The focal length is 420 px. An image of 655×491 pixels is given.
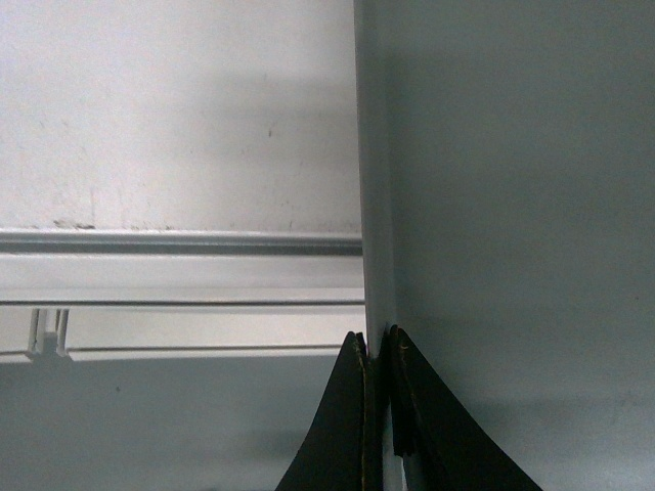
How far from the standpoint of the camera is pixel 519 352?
0.347 feet

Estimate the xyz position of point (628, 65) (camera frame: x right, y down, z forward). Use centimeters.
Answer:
(9.0, -5.9, 12.8)

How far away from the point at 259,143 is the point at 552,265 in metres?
0.123

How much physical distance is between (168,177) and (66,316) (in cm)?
60.6

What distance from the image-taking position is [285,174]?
176 mm

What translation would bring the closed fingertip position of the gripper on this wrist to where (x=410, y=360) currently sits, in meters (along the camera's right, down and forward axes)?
(0.006, -0.001, -0.017)

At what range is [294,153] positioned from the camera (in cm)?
17.8

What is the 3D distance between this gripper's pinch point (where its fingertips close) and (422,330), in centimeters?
1.4

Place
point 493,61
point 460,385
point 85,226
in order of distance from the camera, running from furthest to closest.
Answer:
1. point 85,226
2. point 493,61
3. point 460,385

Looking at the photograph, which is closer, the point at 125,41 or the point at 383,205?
the point at 383,205

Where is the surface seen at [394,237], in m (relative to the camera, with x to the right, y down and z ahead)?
(0.015, -0.005, 0.111)

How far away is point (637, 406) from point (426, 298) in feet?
0.203

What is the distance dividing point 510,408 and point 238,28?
0.188 meters

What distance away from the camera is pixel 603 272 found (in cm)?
11.5

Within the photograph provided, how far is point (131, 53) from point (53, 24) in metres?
0.036

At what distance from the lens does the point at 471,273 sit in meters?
0.109

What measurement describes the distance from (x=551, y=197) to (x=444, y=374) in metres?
0.060

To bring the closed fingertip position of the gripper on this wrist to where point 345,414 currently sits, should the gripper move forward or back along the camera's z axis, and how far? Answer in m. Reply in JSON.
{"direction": "back", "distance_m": 0.030}

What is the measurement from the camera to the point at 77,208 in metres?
0.166

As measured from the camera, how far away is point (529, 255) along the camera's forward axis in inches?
4.46

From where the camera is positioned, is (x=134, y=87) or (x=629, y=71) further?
(x=134, y=87)

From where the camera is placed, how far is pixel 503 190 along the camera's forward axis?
11.7 cm

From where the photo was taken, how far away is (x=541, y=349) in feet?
0.351

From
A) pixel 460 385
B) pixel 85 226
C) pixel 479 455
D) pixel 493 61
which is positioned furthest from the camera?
pixel 85 226

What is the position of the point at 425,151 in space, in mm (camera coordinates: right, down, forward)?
(25, -29, 116)

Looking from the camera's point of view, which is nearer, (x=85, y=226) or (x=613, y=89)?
(x=613, y=89)

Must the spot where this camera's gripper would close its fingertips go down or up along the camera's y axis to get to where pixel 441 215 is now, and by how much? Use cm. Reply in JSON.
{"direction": "up", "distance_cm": 3.4}
